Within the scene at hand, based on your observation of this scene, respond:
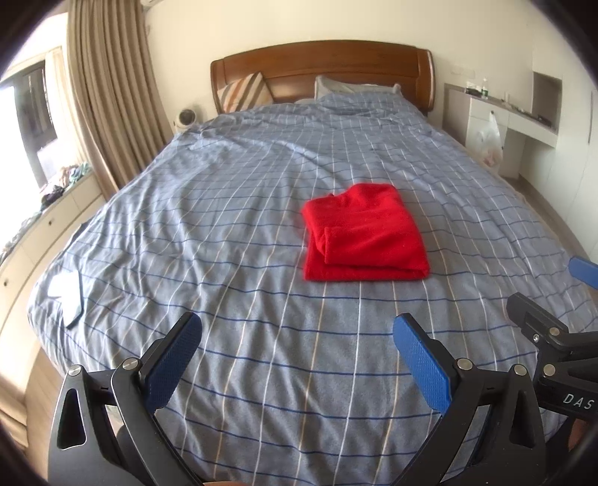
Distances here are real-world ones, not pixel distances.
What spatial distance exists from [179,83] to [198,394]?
2419mm

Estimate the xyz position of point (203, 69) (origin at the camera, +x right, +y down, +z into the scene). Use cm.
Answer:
(-83.0, -159.6, 146.7)

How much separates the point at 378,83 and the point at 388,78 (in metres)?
0.09

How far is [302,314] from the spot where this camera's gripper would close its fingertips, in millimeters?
166

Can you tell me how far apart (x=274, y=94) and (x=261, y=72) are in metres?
0.22

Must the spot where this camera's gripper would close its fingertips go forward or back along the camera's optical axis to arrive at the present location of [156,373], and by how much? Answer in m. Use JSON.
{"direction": "back", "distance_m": 0.069}

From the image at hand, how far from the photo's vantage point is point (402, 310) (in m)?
0.27

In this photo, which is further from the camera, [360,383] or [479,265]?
[479,265]

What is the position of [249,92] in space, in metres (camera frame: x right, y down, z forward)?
(-0.359, -1.185, 1.436)

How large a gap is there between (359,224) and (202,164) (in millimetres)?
664

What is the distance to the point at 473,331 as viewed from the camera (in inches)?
8.88

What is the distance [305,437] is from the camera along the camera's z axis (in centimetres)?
18.6

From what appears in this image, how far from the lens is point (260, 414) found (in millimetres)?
205

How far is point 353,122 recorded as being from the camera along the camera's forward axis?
1000 millimetres

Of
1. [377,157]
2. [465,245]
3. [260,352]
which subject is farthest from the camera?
[377,157]

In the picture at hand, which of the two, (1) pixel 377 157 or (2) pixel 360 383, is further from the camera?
(1) pixel 377 157

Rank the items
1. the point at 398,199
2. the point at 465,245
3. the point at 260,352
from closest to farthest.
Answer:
the point at 260,352, the point at 465,245, the point at 398,199

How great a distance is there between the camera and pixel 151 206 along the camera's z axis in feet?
1.84

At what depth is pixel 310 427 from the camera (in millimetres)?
192

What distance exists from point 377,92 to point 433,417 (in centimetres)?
167.2

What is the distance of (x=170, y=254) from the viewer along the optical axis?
0.41 metres

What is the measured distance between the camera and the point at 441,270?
30.9cm

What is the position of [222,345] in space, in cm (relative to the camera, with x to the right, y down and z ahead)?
(-9.3, 12.2, 26.3)

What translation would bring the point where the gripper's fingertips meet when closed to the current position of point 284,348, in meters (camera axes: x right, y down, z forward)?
(-0.014, 0.083, 0.124)

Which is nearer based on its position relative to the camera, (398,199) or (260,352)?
(260,352)

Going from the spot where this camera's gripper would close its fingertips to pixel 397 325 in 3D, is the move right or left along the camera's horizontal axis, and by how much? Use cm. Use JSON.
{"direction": "right", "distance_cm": 5.1}

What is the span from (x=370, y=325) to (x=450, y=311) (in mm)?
119
